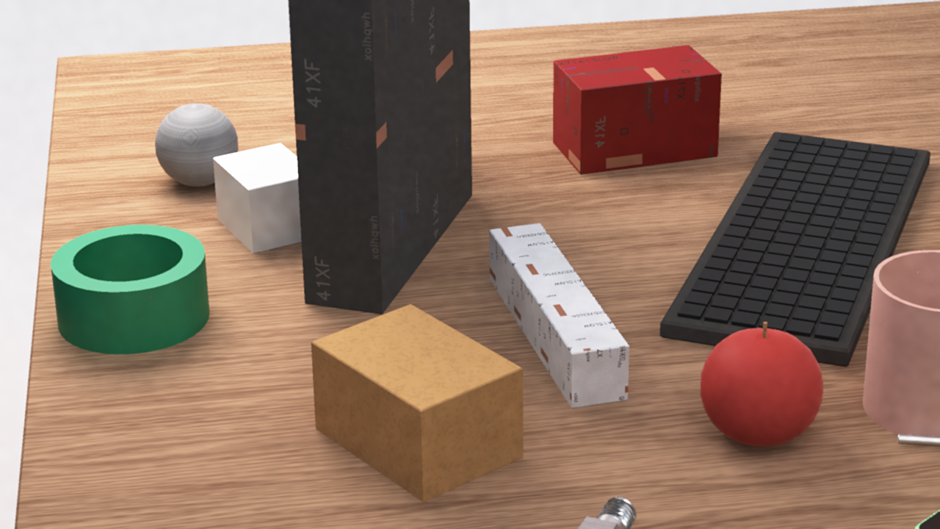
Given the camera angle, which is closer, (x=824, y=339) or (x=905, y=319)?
(x=905, y=319)

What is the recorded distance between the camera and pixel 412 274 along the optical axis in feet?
4.787

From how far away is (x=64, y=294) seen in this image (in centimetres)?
135.6

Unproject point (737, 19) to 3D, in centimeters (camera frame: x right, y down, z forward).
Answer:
(26.3, -24.1, 195.4)

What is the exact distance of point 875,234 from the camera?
1477 mm

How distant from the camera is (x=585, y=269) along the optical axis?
1466 mm

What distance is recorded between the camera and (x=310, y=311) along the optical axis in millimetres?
1411

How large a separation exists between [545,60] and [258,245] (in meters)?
0.464

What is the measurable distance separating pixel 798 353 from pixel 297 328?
0.366 meters

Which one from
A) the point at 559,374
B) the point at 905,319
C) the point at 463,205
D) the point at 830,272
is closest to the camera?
the point at 905,319

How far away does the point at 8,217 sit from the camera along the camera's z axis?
3.118 metres

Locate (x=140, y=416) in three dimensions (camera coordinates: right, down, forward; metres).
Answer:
(-0.213, 0.098, 1.284)

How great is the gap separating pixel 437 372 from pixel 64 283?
30.2 centimetres

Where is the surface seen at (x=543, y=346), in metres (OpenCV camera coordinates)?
(0.049, 0.055, 1.331)

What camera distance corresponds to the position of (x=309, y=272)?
1.408 m

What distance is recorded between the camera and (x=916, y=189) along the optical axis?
156.1 centimetres

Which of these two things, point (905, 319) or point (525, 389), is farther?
point (525, 389)

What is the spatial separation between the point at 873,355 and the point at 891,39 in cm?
71.5

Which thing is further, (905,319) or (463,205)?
(463,205)

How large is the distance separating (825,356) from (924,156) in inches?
13.48

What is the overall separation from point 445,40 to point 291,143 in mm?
265

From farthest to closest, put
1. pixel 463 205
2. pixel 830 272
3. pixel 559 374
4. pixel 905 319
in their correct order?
pixel 463 205
pixel 830 272
pixel 559 374
pixel 905 319

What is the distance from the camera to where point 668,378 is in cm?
131.9
